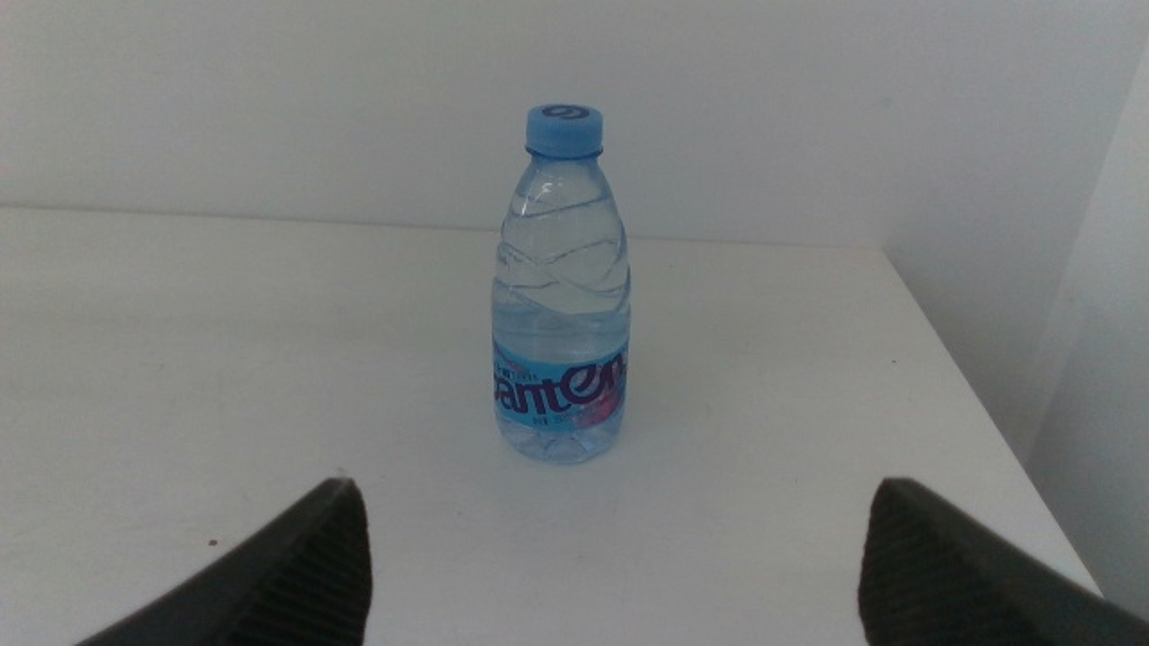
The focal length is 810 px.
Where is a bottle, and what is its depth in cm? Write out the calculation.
Pixel: (561, 293)
Edges: (561, 104), (561, 462)
Size in pixels = 462 - 104 = 358 px
True size ≈ 16.5 cm
Distance from the camera = focal length * true size / size in pixels = 810 * 16.5 / 358 = 37.3 cm
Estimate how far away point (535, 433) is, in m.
0.38
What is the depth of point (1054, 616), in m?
0.08
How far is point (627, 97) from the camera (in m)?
0.59
